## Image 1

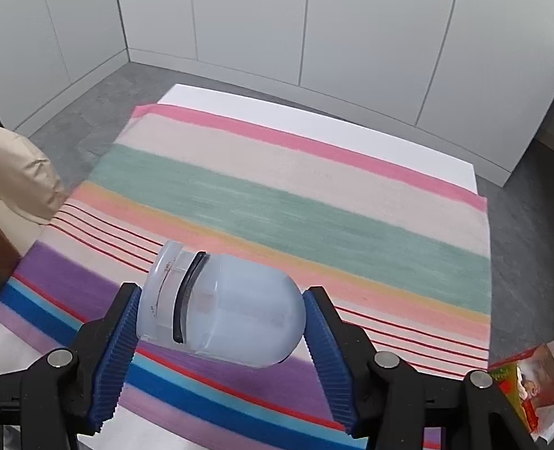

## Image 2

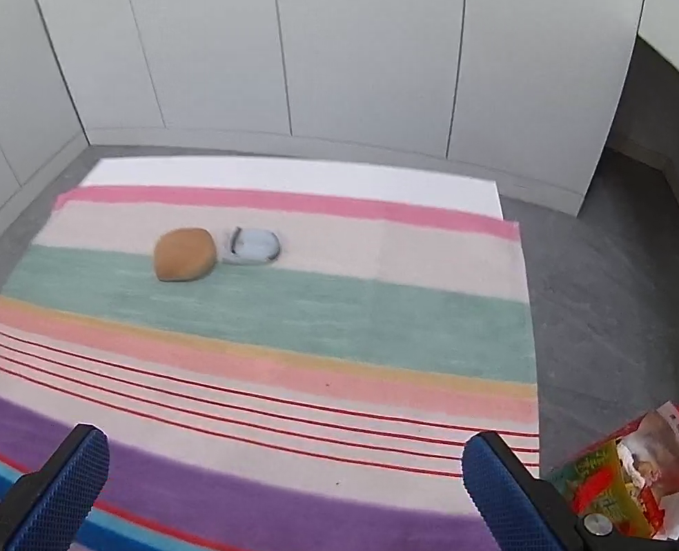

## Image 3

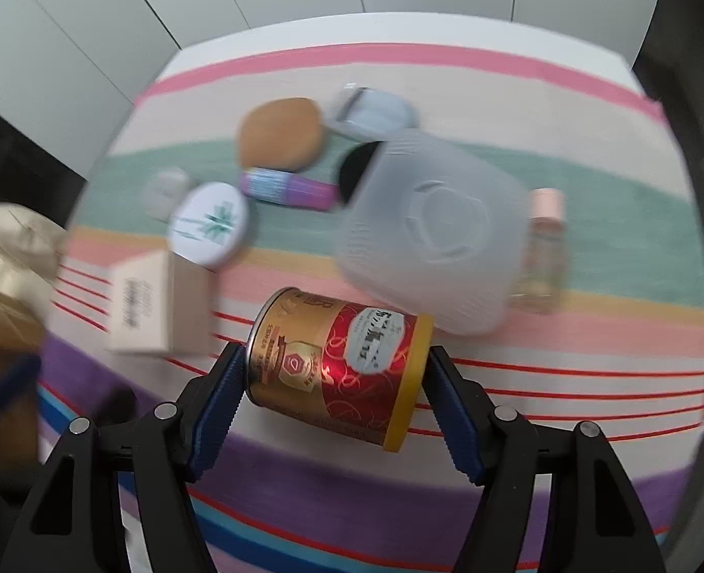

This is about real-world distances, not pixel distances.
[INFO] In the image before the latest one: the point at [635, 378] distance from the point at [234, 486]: 967 millimetres
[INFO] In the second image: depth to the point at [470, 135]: 1113 millimetres
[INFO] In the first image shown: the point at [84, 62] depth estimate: 1199 millimetres
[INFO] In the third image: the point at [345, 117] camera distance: 187 millimetres
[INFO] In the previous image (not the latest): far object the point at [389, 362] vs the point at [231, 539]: the point at [389, 362]
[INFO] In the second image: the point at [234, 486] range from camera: 261 millimetres
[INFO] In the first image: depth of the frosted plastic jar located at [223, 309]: 106 millimetres
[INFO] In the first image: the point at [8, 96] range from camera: 921 millimetres
